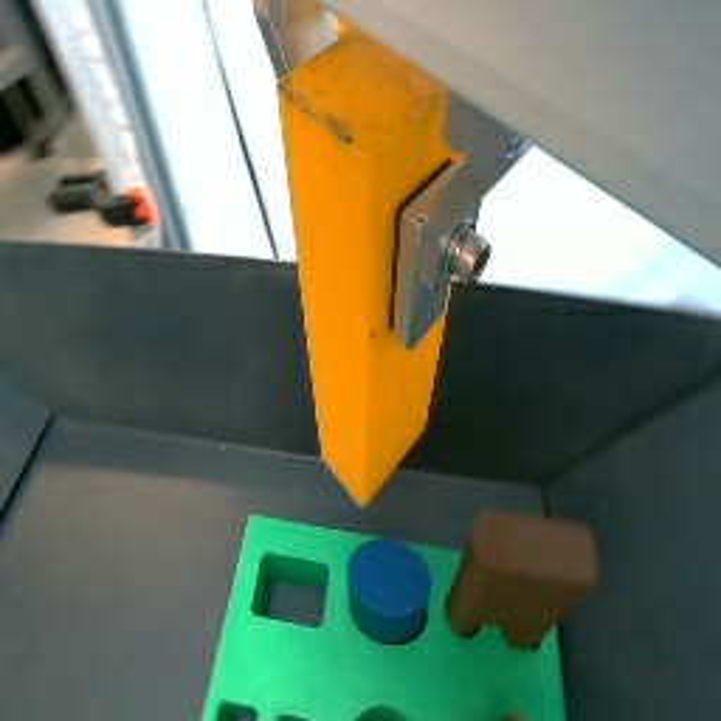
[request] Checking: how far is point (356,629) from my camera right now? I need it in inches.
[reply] 12.0 inches
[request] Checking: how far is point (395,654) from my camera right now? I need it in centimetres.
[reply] 29.7 centimetres
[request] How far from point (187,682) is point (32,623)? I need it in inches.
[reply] 5.5 inches
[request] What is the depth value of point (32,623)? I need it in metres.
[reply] 0.359 metres
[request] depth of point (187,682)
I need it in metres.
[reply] 0.336 metres
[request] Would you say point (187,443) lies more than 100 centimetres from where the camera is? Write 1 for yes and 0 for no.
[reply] 0
